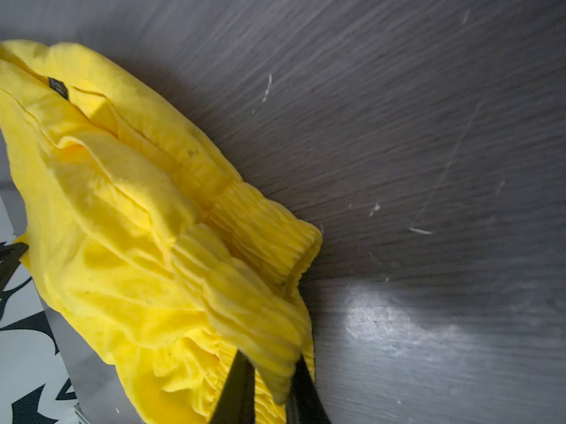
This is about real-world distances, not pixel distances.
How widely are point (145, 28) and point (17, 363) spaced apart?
0.83m

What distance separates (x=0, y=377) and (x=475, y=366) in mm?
909

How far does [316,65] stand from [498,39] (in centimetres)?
5.6

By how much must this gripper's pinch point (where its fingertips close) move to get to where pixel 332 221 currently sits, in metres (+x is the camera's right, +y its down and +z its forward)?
(0.025, -0.047, 0.014)

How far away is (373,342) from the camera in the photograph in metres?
0.11

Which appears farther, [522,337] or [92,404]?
[92,404]

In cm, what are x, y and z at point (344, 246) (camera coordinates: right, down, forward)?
(2.7, 1.5, 10.8)

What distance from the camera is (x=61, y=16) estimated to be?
0.19 meters

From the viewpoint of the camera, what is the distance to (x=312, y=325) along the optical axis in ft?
0.42

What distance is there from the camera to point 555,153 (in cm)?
6.8

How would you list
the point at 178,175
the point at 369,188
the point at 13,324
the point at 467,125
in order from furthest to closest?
the point at 13,324, the point at 178,175, the point at 369,188, the point at 467,125

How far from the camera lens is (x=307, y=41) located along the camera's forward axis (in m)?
0.10

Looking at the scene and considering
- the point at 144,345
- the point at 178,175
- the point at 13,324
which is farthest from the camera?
the point at 13,324

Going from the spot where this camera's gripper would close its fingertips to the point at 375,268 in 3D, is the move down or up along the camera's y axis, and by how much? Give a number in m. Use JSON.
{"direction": "up", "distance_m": 0.028}

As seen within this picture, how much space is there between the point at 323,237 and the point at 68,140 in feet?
0.56

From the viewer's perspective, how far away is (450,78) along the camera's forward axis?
0.249ft

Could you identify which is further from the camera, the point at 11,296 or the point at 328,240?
the point at 11,296

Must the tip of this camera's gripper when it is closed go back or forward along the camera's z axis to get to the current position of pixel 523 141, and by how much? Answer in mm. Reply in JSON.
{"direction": "back", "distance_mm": 23}

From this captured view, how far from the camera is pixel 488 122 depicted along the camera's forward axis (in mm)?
73

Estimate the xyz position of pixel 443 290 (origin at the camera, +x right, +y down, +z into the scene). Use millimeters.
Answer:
(60, 28, 90)

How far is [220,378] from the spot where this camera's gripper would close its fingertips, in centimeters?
7.1

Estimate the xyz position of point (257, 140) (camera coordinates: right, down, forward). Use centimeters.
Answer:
(-1.3, -3.3, 12.0)

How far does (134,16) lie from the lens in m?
0.14

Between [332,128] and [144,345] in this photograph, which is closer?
[332,128]

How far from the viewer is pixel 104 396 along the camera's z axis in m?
0.42

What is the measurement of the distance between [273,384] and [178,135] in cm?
11.5
